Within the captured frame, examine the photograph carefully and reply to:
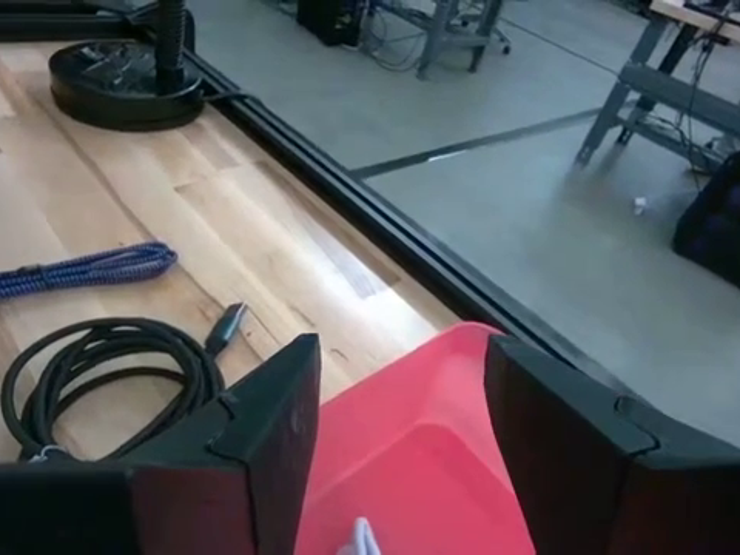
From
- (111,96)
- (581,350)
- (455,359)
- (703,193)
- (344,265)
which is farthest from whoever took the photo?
(703,193)

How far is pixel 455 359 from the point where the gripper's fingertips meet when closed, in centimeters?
13.7

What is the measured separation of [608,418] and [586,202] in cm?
255.0

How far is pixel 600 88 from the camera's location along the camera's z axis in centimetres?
375.1

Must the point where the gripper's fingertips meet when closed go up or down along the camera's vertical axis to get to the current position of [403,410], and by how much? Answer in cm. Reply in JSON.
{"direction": "down", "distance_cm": 4.7}

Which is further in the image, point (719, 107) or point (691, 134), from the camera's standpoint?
point (691, 134)

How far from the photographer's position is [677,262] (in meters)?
2.155

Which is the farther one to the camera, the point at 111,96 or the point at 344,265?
the point at 111,96

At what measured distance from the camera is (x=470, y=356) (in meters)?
0.240

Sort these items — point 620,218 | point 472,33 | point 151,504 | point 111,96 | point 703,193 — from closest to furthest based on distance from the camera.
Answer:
point 151,504 < point 111,96 < point 703,193 < point 620,218 < point 472,33

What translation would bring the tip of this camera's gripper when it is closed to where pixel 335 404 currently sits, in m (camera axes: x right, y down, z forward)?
(-0.023, 0.031, 0.082)

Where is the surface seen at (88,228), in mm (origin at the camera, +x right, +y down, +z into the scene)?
(-181, -31, 319)

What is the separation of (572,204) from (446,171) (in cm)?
61.3

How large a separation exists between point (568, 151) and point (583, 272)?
108.6cm

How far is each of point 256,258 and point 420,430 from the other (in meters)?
0.156

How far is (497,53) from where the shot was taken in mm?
3879

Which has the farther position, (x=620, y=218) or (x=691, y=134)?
(x=691, y=134)

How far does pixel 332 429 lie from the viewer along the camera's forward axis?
0.203 m

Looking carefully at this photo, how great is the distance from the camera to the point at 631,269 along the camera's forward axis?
2.039 m

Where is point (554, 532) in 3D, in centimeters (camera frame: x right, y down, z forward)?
(2.9, 4.0, 7.8)

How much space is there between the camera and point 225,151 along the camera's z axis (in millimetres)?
425

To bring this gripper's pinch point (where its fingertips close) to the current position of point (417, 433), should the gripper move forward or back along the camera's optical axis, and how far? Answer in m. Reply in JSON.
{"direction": "forward", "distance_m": 0.152}

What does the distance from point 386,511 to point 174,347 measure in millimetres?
128

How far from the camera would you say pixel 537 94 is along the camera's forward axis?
3.390 meters

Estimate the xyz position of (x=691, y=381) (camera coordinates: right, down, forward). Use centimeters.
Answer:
(104.7, 33.9, 162.9)

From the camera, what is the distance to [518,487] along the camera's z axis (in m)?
0.092

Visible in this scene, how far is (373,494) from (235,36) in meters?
3.346
